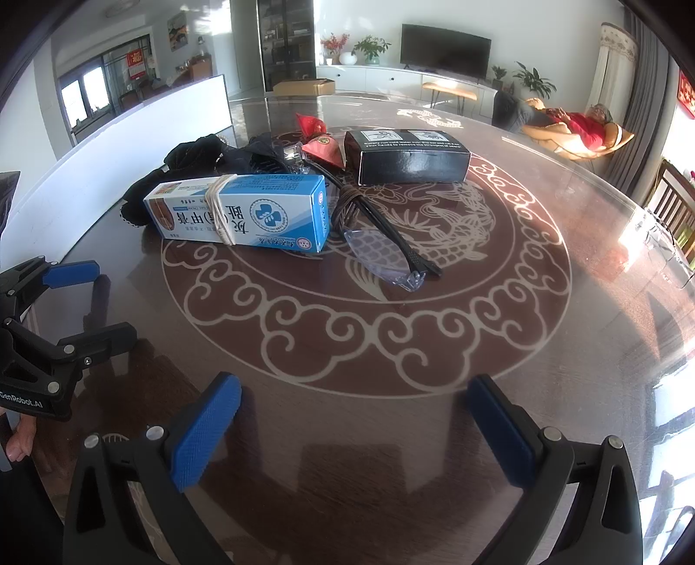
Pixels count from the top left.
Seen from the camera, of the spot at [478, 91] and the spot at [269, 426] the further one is the spot at [478, 91].
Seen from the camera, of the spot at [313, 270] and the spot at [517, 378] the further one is the spot at [313, 270].
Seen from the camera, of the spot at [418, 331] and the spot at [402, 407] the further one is the spot at [418, 331].
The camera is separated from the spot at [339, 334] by 5 in.
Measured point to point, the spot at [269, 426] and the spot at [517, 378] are 5 in apart.
